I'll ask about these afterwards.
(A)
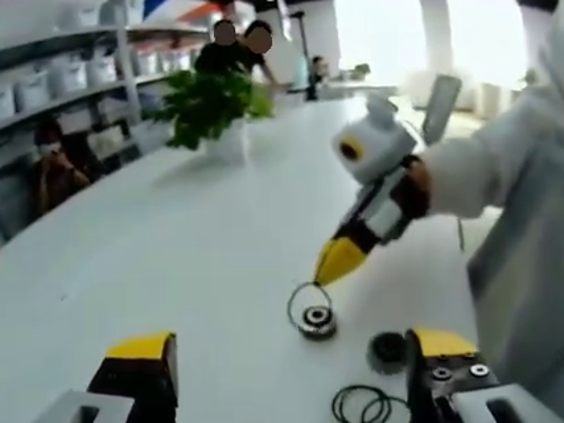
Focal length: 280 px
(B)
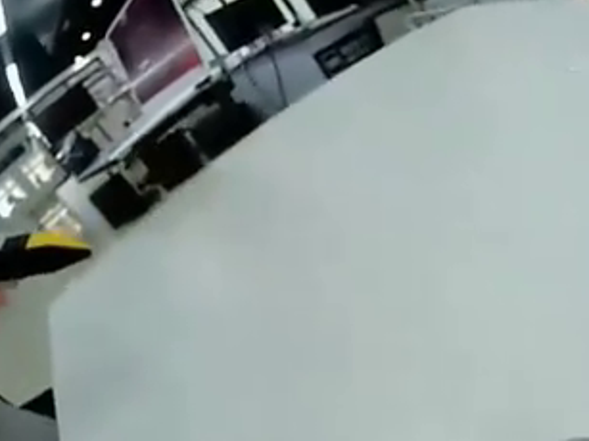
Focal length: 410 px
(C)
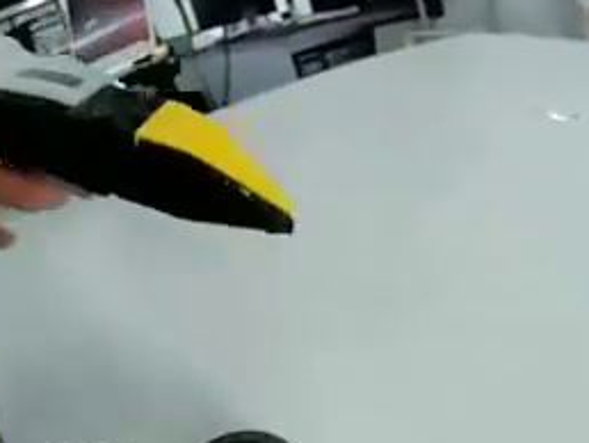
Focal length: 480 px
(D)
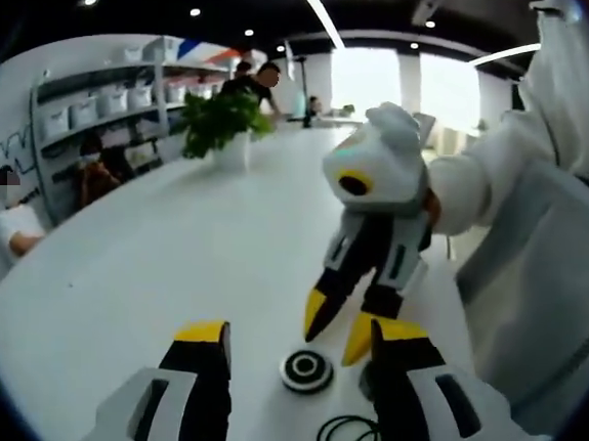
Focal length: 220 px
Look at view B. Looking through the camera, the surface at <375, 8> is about 1.93 metres away.
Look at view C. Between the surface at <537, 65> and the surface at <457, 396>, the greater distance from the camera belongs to the surface at <537, 65>.
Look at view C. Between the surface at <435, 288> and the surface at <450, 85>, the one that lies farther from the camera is the surface at <450, 85>.
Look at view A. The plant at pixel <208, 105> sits 0.72 metres from the camera.
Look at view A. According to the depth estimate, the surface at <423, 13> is 3.46 metres from the camera.
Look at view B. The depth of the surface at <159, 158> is 3.14 metres.
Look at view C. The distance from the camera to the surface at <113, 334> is 0.24 metres.
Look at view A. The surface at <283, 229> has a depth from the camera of 0.46 metres.
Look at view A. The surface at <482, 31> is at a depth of 3.10 metres.
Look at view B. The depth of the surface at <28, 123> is 3.74 metres.
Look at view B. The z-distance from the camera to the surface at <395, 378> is 0.16 metres.
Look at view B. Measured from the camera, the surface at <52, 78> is 3.96 metres away.
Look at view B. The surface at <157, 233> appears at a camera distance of 0.47 metres.
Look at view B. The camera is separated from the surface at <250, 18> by 2.32 metres.
